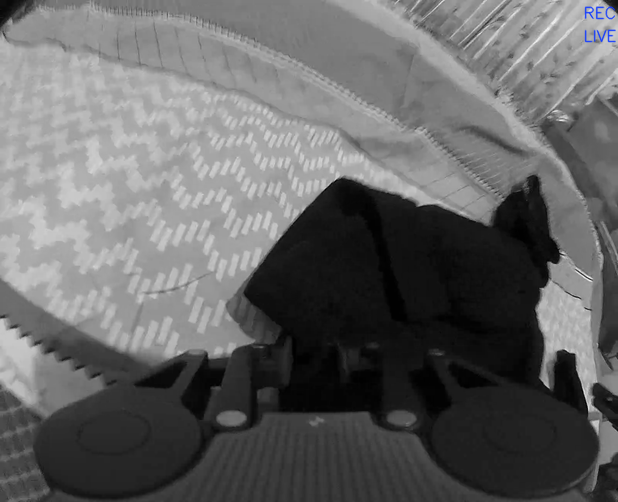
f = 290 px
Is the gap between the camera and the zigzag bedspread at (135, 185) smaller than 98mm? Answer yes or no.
No
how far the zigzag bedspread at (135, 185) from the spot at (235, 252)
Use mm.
79mm
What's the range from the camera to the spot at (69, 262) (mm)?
110mm
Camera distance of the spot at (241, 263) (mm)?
167mm
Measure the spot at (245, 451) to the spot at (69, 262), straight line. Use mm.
137mm
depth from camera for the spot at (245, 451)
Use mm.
48mm
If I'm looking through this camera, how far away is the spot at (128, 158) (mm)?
154mm
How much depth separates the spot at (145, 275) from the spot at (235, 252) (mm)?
35mm
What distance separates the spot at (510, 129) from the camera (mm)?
426mm
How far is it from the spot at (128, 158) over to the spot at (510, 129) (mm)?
611mm
